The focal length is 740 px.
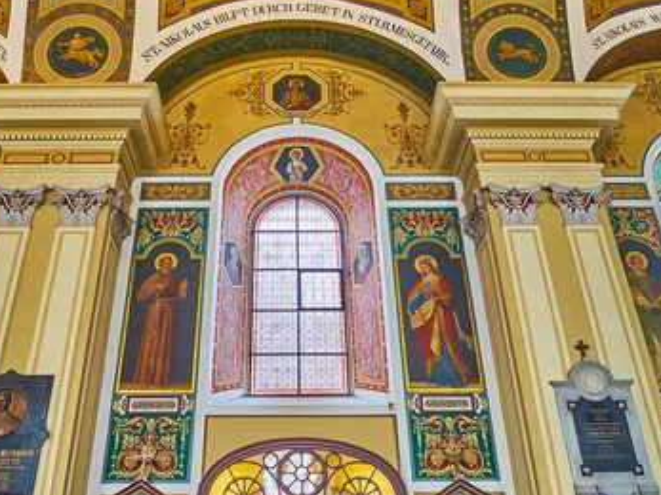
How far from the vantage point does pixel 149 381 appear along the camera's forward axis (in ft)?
24.9

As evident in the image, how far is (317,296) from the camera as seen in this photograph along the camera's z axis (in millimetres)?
8747

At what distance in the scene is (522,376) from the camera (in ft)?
23.5

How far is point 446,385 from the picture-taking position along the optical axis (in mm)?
7721

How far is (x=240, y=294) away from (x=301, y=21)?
373 centimetres

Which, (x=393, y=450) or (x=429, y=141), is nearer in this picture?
(x=393, y=450)

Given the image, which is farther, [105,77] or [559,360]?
[105,77]

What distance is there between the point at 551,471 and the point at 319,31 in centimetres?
624

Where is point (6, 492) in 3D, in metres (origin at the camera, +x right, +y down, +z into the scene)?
(-2.83, 2.14, 6.27)

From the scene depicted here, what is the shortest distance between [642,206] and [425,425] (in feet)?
12.9

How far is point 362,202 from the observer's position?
30.3 feet

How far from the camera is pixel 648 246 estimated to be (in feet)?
28.9

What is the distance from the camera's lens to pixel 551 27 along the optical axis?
31.9ft

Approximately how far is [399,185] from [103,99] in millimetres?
3587

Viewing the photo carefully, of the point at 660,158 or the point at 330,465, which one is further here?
the point at 660,158

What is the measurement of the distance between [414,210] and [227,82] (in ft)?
10.3

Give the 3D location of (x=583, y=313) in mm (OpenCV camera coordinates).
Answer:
(2544, 668, 7543)

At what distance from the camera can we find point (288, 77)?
33.0 feet

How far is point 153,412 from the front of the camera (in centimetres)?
740

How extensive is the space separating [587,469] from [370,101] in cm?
536

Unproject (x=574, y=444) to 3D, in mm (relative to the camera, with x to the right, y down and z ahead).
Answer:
(2229, 1809, 6789)
